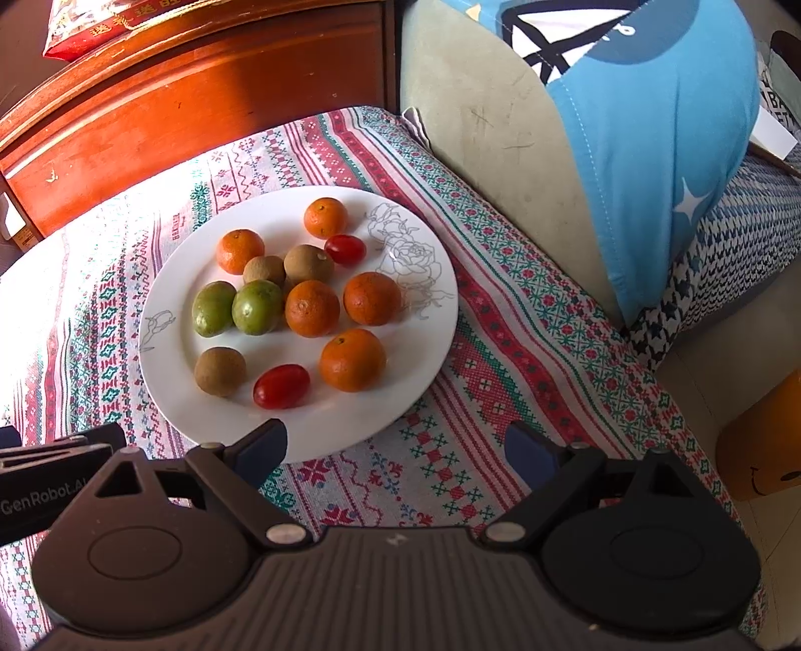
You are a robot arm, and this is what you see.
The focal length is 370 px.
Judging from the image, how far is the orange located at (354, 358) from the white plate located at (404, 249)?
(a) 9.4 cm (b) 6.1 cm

(a)

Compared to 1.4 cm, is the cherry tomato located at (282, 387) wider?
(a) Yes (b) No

(a)

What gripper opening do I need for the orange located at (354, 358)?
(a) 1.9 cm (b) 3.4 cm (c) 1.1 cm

(b)

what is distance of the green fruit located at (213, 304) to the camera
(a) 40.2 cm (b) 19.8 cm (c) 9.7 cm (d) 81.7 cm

(b)

